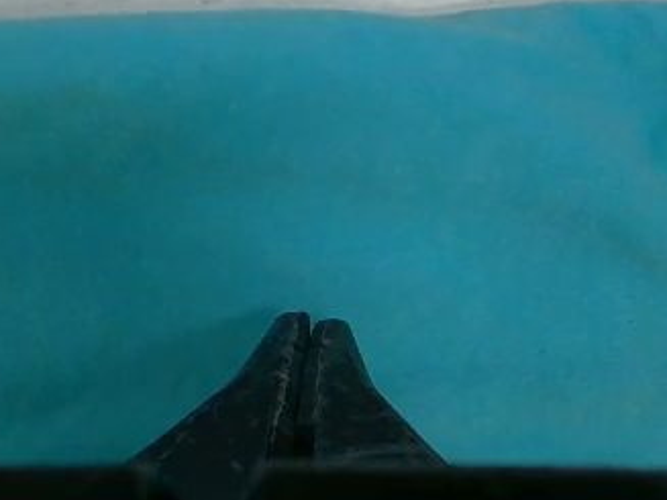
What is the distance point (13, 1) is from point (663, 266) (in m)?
0.148

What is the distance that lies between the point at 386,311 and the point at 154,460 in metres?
0.089

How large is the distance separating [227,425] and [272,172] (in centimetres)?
7.8

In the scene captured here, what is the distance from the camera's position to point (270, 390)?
105 mm

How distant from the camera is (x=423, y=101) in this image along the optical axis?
16.5 cm

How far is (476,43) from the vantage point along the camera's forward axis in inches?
6.50

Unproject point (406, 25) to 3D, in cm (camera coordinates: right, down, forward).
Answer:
(1.5, -4.6, 16.3)

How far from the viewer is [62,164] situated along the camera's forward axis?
0.516 feet

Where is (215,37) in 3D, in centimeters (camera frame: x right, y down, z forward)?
(-2.3, -4.2, 15.8)

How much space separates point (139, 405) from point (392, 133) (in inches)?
3.02

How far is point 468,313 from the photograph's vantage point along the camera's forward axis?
17.1 cm

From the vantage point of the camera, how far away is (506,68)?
0.548 ft

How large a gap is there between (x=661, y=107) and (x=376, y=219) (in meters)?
0.071

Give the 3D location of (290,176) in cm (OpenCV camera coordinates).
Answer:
(-0.9, -1.5, 16.4)

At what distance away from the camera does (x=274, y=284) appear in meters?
0.166

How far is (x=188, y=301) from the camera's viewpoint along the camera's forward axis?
16.5 cm

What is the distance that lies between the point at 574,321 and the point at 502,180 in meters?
0.035

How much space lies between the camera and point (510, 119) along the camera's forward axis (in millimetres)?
168
